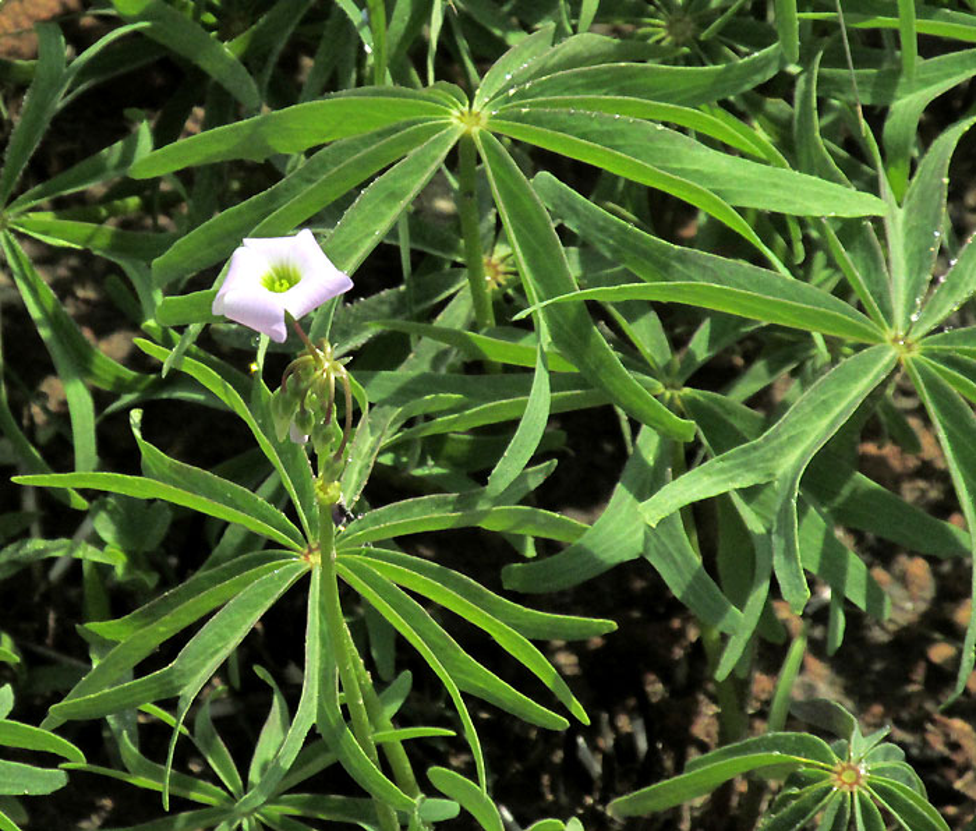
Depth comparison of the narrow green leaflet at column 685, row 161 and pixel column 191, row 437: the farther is pixel column 191, row 437.
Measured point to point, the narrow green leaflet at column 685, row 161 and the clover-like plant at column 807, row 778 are 0.072 metres apart.
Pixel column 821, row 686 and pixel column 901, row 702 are 0.010 metres apart.
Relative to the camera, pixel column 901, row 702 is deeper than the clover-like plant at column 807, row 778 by 0.032 metres.
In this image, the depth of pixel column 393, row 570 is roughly 0.193 metres.
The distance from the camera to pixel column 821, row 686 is 0.245 metres.
